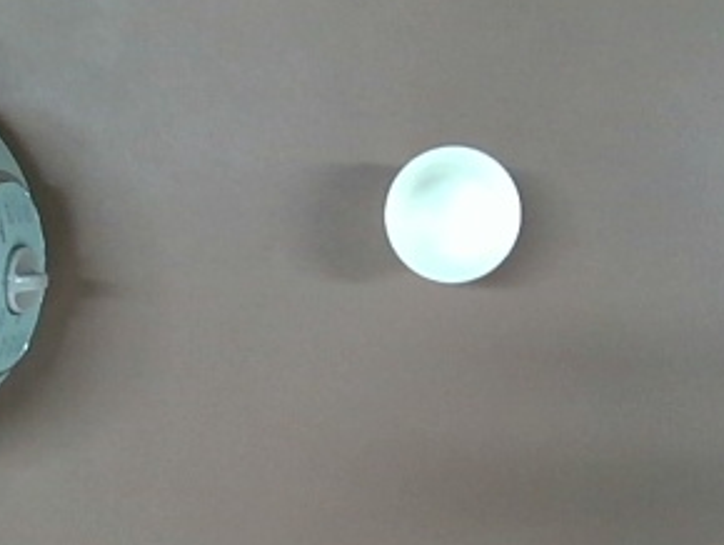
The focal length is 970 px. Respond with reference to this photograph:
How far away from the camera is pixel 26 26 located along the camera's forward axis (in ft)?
2.073

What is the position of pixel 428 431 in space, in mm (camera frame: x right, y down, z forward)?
(44, 107, 649)

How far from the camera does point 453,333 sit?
645mm

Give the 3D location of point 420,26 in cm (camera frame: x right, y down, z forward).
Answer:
(3.7, -15.6, 63.3)

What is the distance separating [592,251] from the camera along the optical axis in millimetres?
642

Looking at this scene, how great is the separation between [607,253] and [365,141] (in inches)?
6.87

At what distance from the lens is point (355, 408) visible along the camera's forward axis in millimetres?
648

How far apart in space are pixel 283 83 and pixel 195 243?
0.389 feet

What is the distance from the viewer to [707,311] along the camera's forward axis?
64.4 centimetres

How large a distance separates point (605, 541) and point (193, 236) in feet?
1.135

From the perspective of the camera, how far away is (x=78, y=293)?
2.110 feet

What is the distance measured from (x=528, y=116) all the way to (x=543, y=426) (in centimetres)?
20.4

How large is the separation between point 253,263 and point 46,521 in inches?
9.08

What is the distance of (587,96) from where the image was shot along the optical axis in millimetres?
636

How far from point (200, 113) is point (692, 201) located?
0.325 meters

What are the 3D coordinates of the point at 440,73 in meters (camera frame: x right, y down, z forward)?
(0.050, -0.127, 0.635)

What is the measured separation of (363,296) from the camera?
644mm

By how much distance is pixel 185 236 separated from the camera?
0.641 metres
